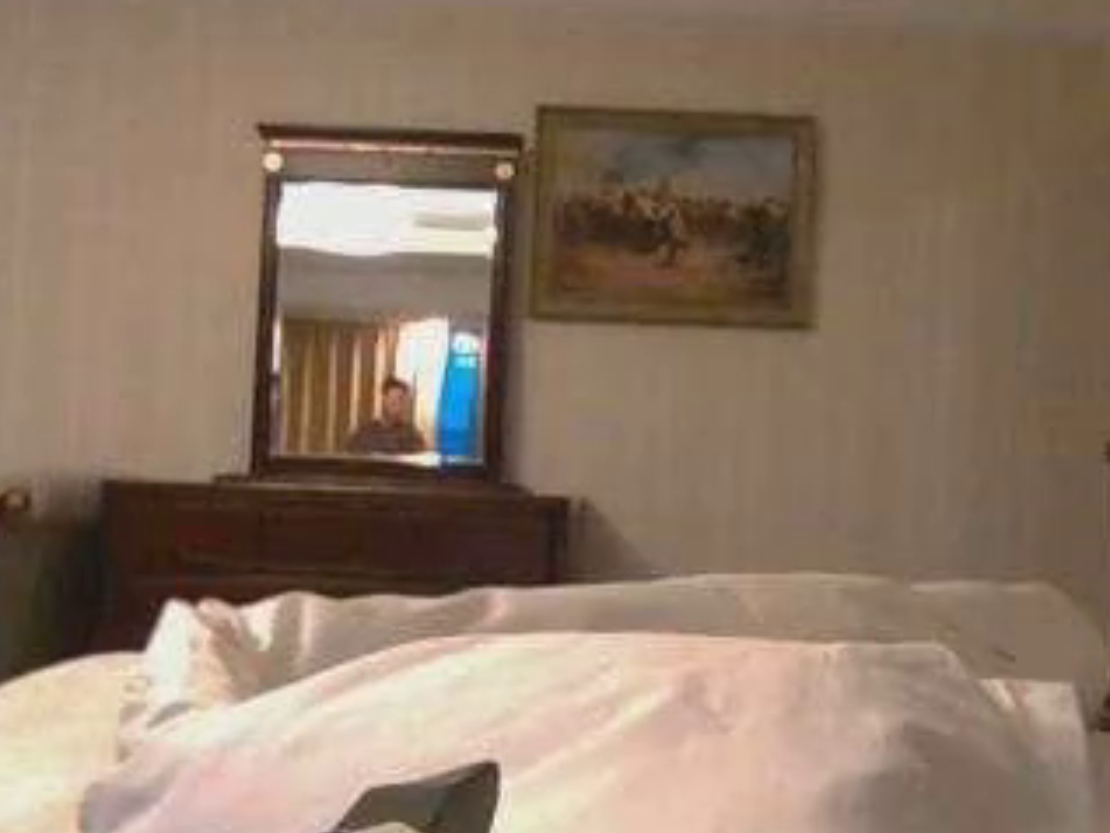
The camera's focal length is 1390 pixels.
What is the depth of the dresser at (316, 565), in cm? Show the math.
Actual size ≈ 106.5 cm
Opposite edges: (103, 565), (562, 565)
Size in the image = 562 − 103 = 459 px
Distance = focal length × actual size / size in the image = 1390 × 106.5 / 459 = 322.5 cm
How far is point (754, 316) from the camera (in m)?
3.723
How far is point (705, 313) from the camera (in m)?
3.719
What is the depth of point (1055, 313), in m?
3.752
